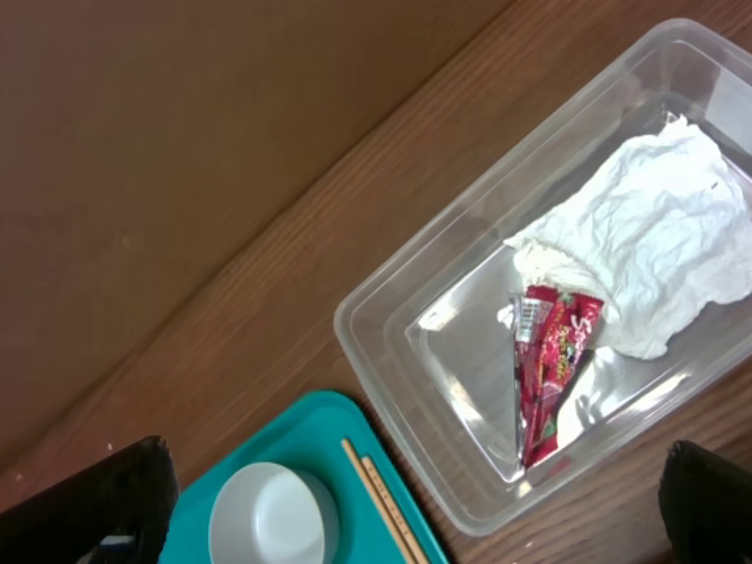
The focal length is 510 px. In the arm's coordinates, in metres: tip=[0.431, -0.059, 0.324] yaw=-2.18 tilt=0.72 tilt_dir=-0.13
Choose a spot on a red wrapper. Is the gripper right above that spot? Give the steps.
Red wrapper: at (556, 321)
Where the gripper would land: (577, 404)
Gap right in the picture ≈ -0.006 m
Gap up in the picture ≈ 0.059 m
Picture right, in the arm's axes = (cos(yaw), sin(yaw)) = (cos(-2.18), sin(-2.18)) = (-0.572, -0.820)
Picture up, in the arm's axes = (-sin(yaw), cos(yaw)) = (0.820, -0.572)
Move = gap right × picture right + gap up × picture up = -0.006 × (-0.572, -0.820) + 0.059 × (0.820, -0.572) = (0.052, -0.029) m
Target = tip + move = (0.431, -0.059) + (0.052, -0.029) = (0.483, -0.088) m
Distance to move = √(0.052² + (-0.029)²) = 0.060 m
Lined up (within 0.02 m)? 0.060 ≥ 0.02, so no
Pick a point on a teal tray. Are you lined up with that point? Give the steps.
Teal tray: at (296, 444)
Where the gripper would land: (577, 404)
Gap right in the picture ≈ -0.260 m
Gap up in the picture ≈ -0.043 m
Picture right, in the arm's axes = (cos(yaw), sin(yaw)) = (cos(-2.18), sin(-2.18)) = (-0.572, -0.820)
Picture up, in the arm's axes = (-sin(yaw), cos(yaw)) = (0.820, -0.572)
Move = gap right × picture right + gap up × picture up = -0.260 × (-0.572, -0.820) + (-0.043) × (0.820, -0.572) = (0.113, 0.238) m
Target = tip + move = (0.431, -0.059) + (0.113, 0.238) = (0.544, 0.179) m
Distance to move = √(0.113² + 0.238²) = 0.263 m
Lined up (within 0.02 m)? 0.263 ≥ 0.02, so no
